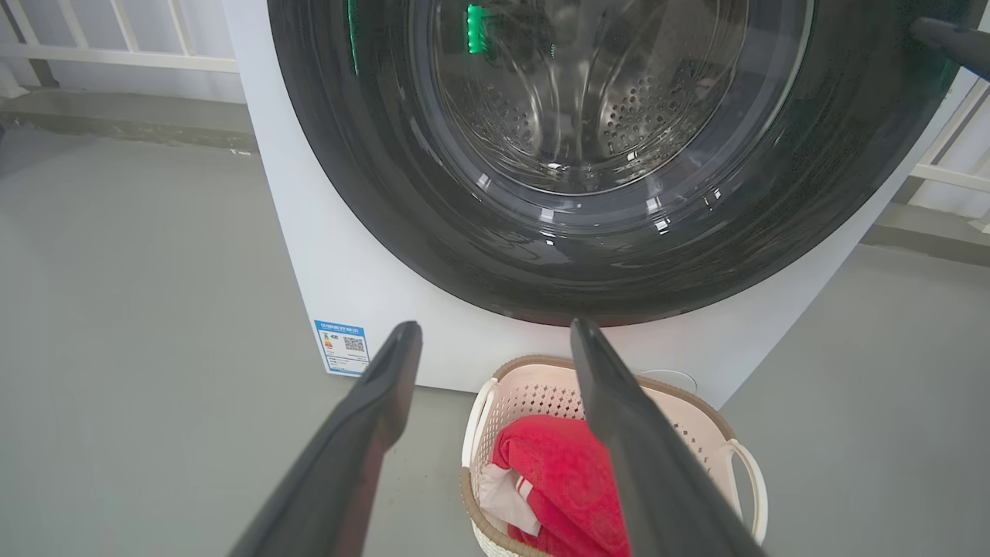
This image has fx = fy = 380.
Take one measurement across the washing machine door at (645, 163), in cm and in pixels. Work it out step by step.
True size ~ 45.5 cm
Endpoints: (319, 163), (898, 163)
Apparent size = 898 - 319 = 579 px
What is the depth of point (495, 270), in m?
0.377
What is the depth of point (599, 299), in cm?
37.3
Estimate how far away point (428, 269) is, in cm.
38.3
